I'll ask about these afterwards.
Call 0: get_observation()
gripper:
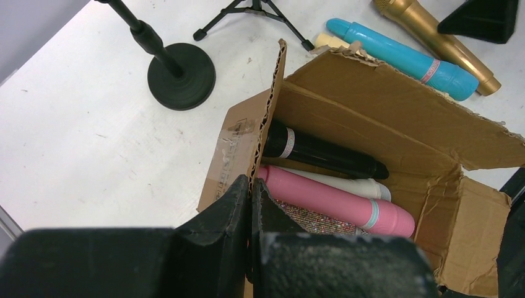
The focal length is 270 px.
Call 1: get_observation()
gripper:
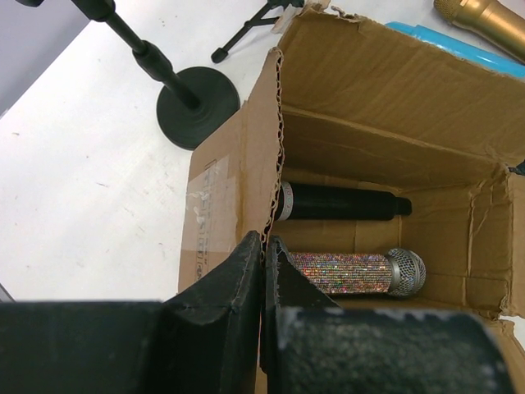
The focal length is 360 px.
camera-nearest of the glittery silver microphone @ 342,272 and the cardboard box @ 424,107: The cardboard box.
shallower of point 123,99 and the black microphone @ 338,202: The black microphone @ 338,202.
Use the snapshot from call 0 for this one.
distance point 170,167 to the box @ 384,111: 32.9 centimeters.
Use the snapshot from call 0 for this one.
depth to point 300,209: 31.3 centimeters.
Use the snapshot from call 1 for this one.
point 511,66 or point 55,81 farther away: Point 55,81.
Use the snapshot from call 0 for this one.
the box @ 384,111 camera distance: 20.8 centimeters.
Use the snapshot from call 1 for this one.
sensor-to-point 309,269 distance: 30.6 centimeters.
